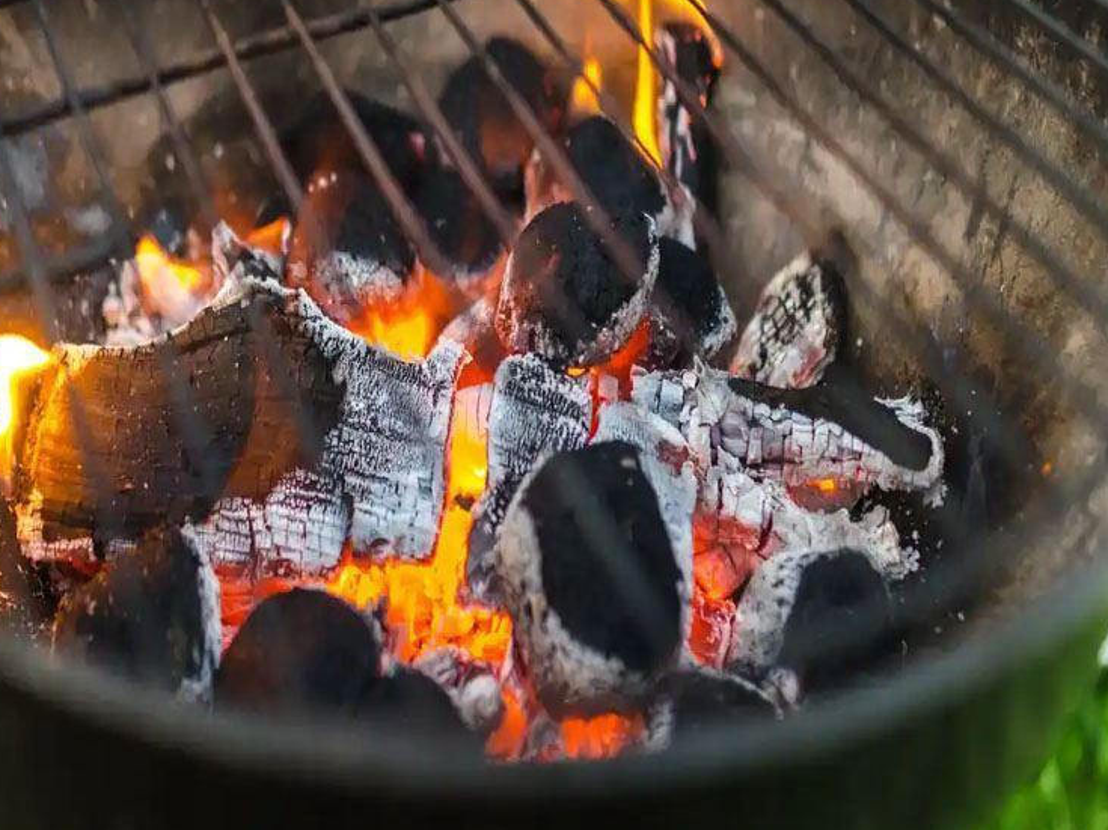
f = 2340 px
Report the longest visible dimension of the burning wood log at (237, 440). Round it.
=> Approximately 5in.
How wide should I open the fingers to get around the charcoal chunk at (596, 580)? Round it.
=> 2in wide.
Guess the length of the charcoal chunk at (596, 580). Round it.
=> I'd put the charcoal chunk at (596, 580) at 3in.
